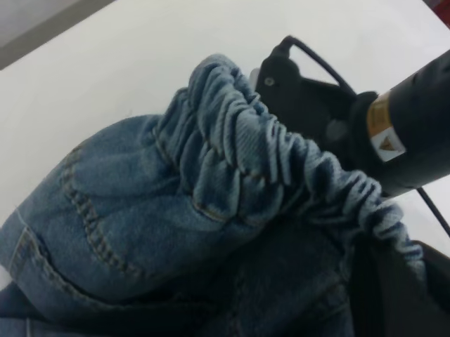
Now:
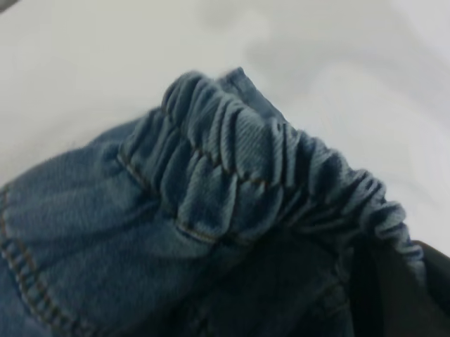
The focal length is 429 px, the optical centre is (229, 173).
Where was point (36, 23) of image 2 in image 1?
[121, 29]
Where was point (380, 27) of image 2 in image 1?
[382, 58]
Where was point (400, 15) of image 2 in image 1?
[398, 50]
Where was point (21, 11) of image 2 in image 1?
[110, 19]
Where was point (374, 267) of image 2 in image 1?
on the gripper
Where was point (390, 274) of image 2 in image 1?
on the gripper
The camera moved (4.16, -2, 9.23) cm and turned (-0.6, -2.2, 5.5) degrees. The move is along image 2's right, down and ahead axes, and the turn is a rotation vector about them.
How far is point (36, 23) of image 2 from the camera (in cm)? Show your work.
Match in image 1: (121, 29)
Lens distortion: small
Corrected for the turn = (121, 29) rotated by (0.6, 2.2, -5.5) degrees = (125, 36)
Shift in x = 125 − 36 = 89 px
Pixels from centre = 125 − 229 = -104 px
Depth = (focal length × move right − pixels from centre × move ahead) / shift = (429 × 4.16 − (-104) × 9.23) / 89 = (1784.64 − (-959.92)) / 89 = 2744.56 / 89 = 30.8 cm
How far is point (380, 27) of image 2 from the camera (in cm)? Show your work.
Match in image 1: (382, 58)
Lens distortion: small
Corrected for the turn = (382, 58) rotated by (0.6, 2.2, -5.5) degrees = (389, 36)
Shift in x = 389 − 380 = 9 px, too small to triangulate
Depth by eye ≈ 39.3 cm
